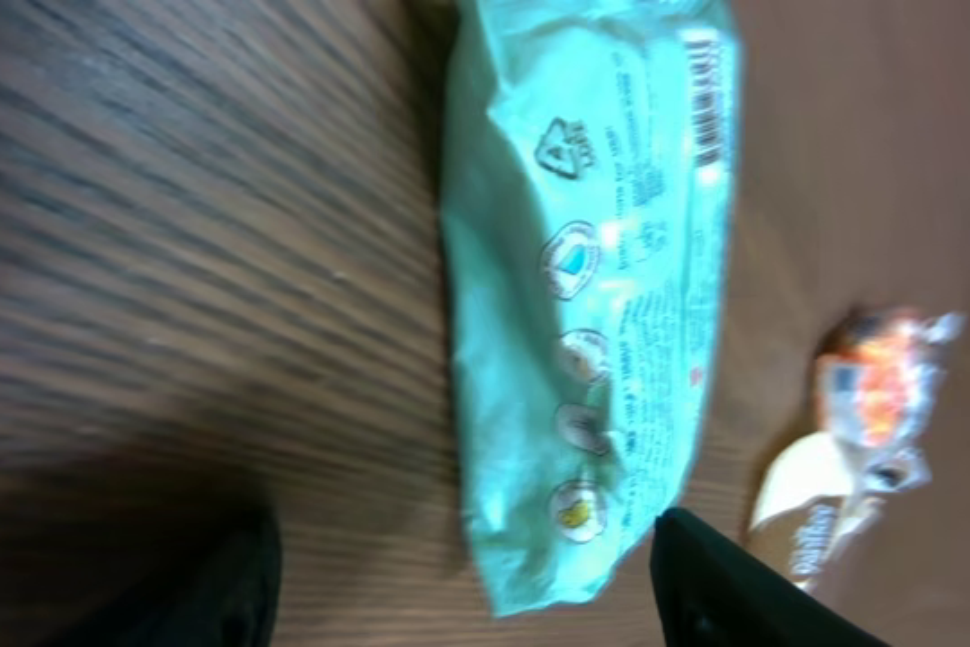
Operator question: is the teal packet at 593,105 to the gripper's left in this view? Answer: Nope.
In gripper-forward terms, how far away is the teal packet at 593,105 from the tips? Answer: 0.024 m.
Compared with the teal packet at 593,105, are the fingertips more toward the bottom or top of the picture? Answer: Bottom.
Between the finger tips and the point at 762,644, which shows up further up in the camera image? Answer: The finger tips.
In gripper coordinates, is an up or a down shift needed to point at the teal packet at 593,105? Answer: Up.
